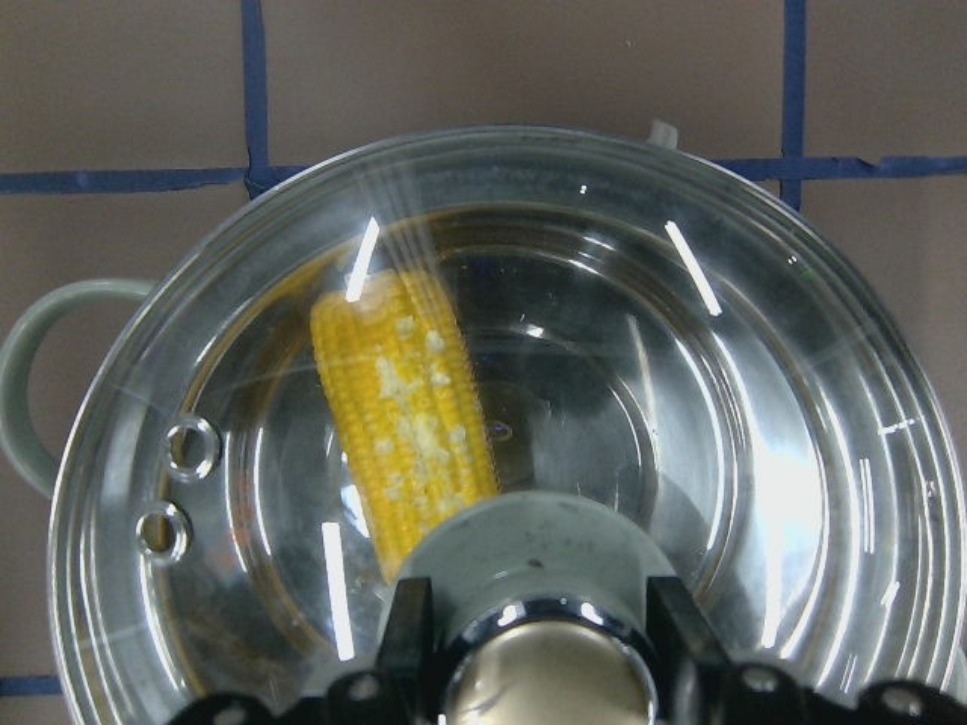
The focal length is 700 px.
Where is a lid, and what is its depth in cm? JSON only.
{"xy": [686, 366], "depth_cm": 23.7}
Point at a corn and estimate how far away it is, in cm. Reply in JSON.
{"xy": [390, 354], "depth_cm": 22.9}
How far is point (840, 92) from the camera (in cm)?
31.3
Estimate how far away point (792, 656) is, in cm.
21.7
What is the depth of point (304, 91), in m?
0.307
